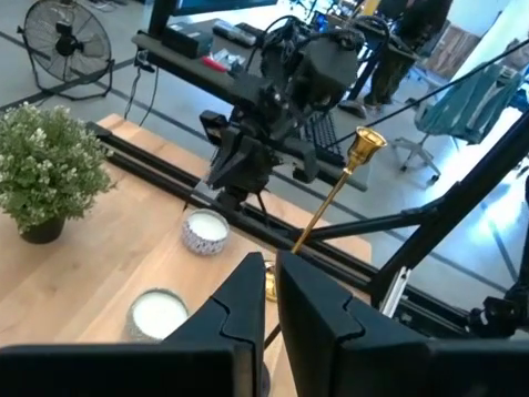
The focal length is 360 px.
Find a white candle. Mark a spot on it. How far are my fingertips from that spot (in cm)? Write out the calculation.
Where the fingertips would meet: pixel (266, 263), depth ≈ 11.0 cm
White candle: pixel (160, 314), depth ≈ 36.6 cm
Forward = object depth − fingertip depth = 36.6 − 11.0 = 25.6 cm
Right of the fingertips ≈ -8.5 cm
Down from the fingertips ≈ 9.7 cm
Distance = √(forward² + right² + down²) = √(25.6² + (-8.5)² + 9.7²) = 28.7 cm
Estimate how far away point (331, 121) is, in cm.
117.6
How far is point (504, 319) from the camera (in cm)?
70.3
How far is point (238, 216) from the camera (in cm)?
76.5
